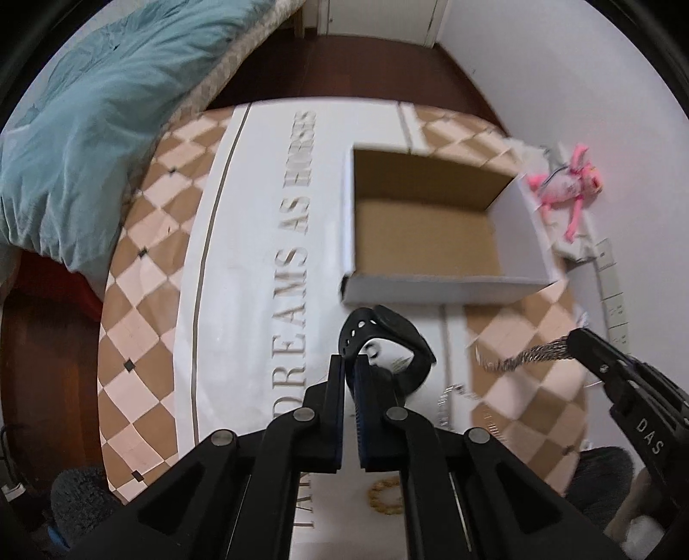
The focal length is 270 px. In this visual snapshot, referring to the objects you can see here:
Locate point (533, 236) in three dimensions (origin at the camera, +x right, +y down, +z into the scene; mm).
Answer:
(170, -51, 193)

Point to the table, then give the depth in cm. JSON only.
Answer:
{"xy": [241, 241], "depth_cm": 23.5}

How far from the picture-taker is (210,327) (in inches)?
8.20

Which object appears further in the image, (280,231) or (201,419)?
(280,231)

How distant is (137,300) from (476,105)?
1672 mm

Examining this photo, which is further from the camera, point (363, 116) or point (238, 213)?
point (363, 116)

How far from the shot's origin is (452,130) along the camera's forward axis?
1.037ft

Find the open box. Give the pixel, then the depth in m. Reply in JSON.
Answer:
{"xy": [435, 233], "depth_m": 0.252}

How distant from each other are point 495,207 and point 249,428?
0.325 m

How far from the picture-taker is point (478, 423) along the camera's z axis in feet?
0.658

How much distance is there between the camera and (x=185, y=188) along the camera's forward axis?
0.818ft

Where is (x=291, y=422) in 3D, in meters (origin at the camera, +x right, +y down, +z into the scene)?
(-0.016, 0.038, 0.070)

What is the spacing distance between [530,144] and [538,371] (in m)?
1.046

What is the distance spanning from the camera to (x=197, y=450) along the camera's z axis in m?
0.054

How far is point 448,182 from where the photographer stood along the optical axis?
0.232m

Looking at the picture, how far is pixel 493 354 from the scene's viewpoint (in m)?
0.222

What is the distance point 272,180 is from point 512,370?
1.036 ft

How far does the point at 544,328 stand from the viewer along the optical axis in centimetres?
23.3

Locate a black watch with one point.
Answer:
[390,340]

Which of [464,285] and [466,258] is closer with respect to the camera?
[464,285]
